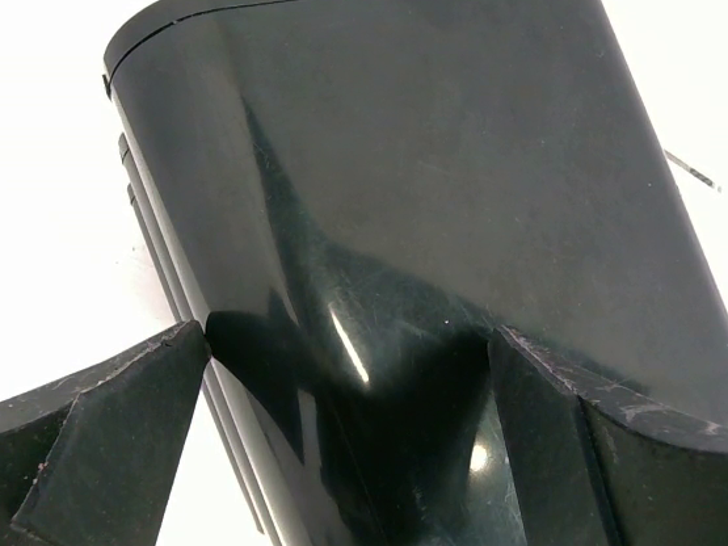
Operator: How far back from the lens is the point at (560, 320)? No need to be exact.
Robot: about 6 in
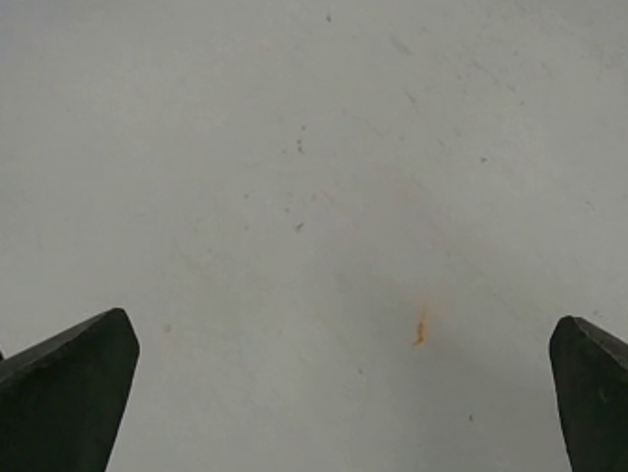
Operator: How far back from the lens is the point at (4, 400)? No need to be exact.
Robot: about 4 in
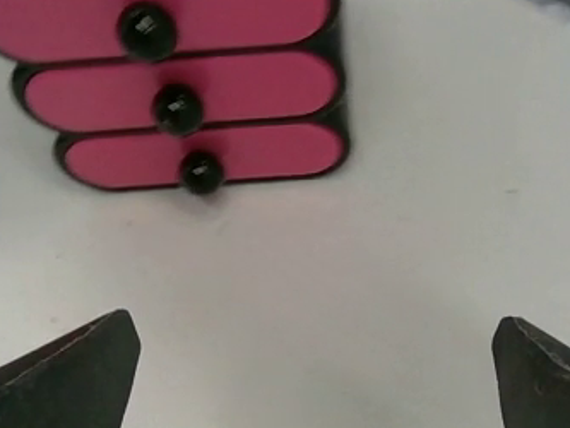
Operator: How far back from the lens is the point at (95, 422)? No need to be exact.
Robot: about 5 in
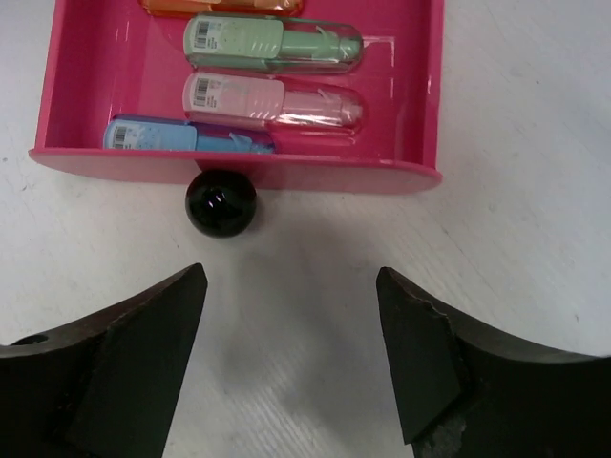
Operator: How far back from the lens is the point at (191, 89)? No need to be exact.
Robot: about 7 in
